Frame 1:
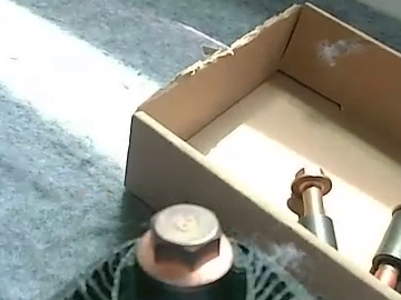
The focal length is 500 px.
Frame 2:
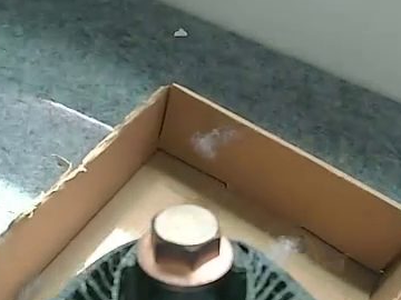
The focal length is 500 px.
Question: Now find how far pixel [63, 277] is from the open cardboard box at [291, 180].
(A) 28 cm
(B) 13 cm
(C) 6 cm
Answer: (B)

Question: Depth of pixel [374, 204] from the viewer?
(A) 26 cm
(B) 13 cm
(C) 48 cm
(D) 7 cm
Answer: (A)

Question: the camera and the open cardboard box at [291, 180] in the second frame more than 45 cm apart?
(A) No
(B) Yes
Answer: (A)

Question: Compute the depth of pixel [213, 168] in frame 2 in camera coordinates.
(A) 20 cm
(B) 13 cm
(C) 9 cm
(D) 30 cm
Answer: (D)

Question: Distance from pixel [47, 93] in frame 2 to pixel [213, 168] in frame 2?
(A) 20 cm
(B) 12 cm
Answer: (B)

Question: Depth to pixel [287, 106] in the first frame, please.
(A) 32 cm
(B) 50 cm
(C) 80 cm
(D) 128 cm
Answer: (A)

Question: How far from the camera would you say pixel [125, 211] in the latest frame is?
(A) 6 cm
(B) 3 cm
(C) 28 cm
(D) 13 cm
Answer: (C)

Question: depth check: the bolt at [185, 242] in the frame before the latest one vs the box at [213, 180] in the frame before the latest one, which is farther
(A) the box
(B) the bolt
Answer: (A)

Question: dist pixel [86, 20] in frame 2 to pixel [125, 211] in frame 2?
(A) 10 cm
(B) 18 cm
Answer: (B)

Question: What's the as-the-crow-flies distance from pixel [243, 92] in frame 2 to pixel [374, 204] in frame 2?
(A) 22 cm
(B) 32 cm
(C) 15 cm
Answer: (C)

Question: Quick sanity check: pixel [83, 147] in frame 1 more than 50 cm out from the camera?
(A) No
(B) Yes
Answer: (A)

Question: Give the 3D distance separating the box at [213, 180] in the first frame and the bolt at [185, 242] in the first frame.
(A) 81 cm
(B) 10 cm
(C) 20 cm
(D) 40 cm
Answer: (B)

